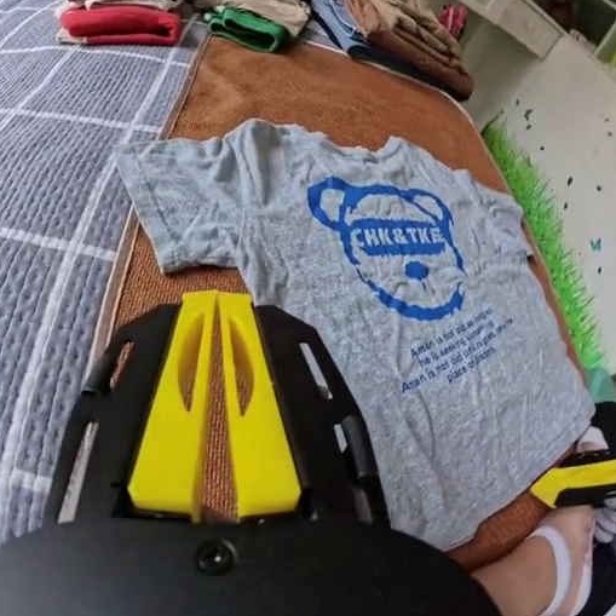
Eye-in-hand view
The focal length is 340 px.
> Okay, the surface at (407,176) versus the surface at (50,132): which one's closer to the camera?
the surface at (50,132)
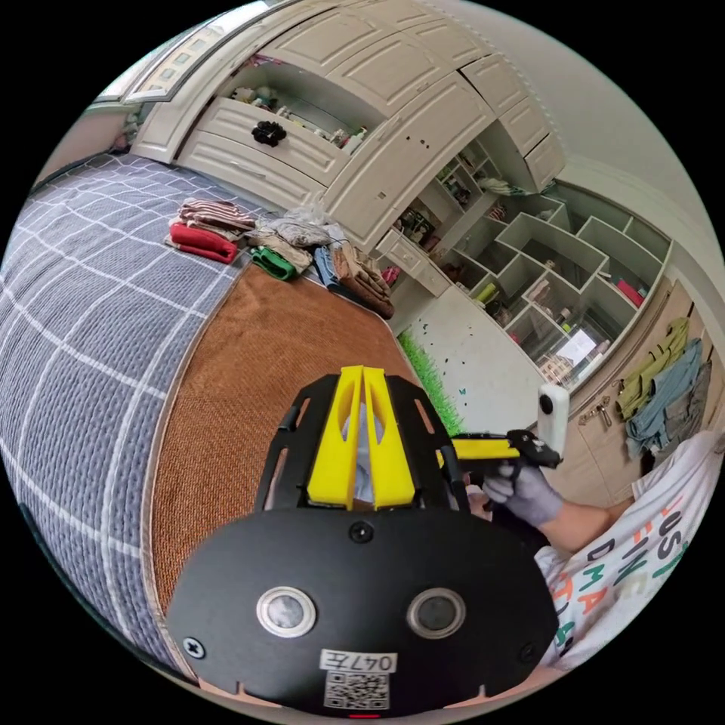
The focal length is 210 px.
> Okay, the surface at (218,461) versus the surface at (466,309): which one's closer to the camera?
the surface at (218,461)
